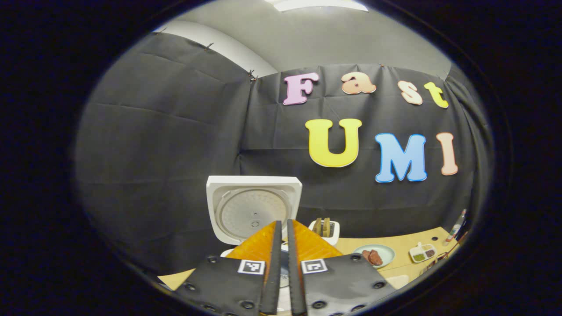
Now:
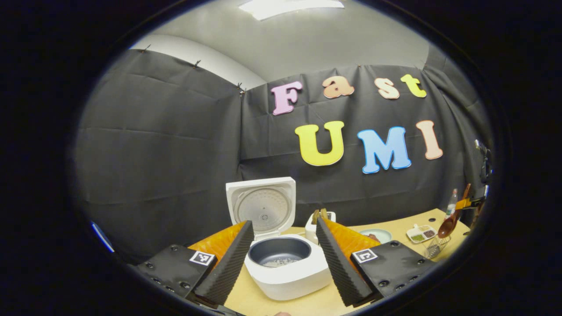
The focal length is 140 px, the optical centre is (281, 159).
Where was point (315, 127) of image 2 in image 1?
[329, 123]
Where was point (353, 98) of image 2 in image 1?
[373, 98]
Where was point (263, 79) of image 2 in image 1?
[278, 71]
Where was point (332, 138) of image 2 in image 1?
[347, 138]
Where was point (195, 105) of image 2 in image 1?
[199, 86]
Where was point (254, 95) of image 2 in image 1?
[265, 82]
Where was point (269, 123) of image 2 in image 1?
[277, 112]
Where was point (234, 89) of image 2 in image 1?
[244, 75]
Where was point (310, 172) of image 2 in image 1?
[316, 172]
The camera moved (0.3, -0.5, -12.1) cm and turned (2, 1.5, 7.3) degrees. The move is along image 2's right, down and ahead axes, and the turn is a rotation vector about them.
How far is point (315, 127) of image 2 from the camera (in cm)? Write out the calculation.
In image 1: (329, 123)
Lens distortion: too large to triangulate
Estimated depth ≈ 95.4 cm
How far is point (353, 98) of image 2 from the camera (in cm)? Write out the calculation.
In image 1: (373, 98)
Lens distortion: too large to triangulate
Estimated depth ≈ 84.2 cm
